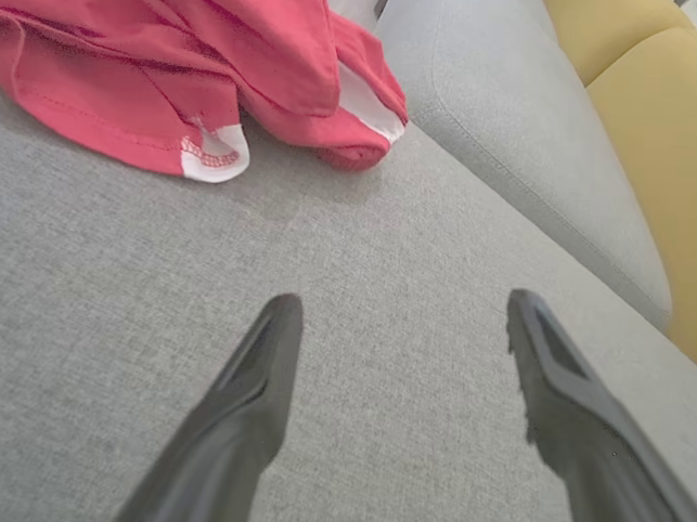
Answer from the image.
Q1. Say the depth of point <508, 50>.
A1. 90.1 centimeters

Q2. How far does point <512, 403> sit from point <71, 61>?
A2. 24.8 centimeters

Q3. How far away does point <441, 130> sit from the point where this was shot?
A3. 63.3 centimeters

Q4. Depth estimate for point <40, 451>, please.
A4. 14.3 centimeters

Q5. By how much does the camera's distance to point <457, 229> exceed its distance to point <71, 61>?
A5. 12.9 centimeters

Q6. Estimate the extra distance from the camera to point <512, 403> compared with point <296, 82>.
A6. 3.9 centimeters

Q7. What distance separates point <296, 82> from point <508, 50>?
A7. 79.5 centimeters

